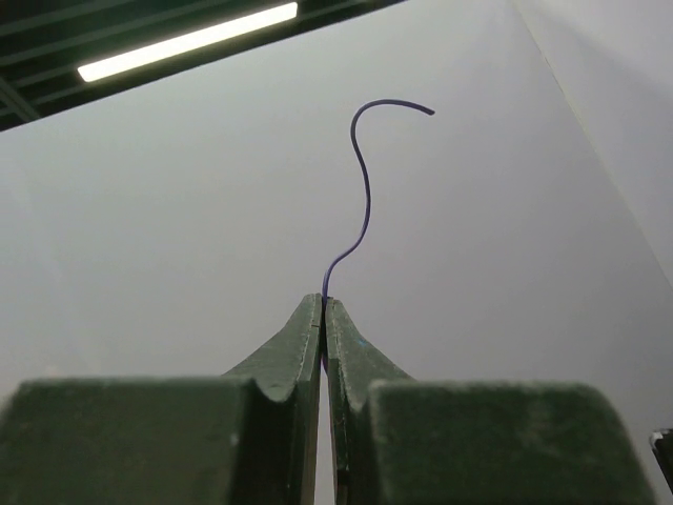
Estimate depth: the spot at pixel (557,279). Roughly 61.9 cm.
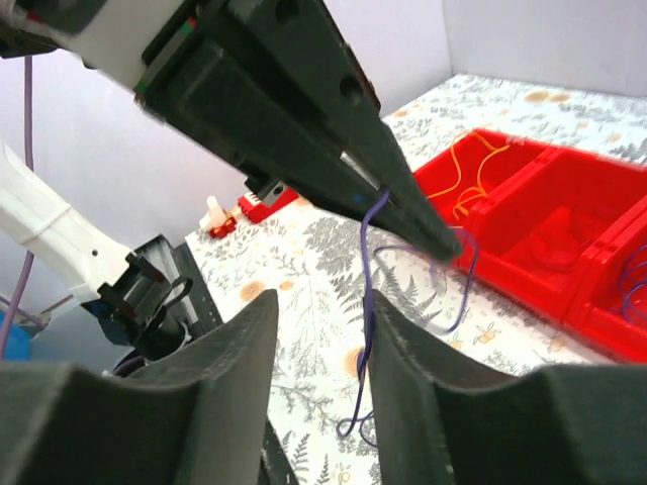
Estimate depth: the spot at pixel (458,291). Roughly 45.1 cm.
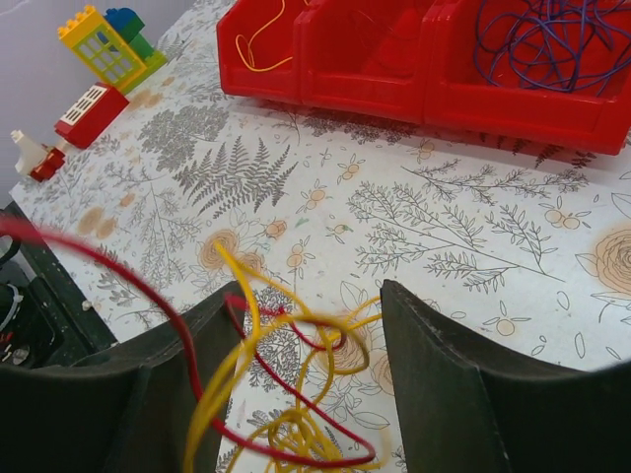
Estimate depth: the spot at pixel (470,153). Roughly 28.1 cm.
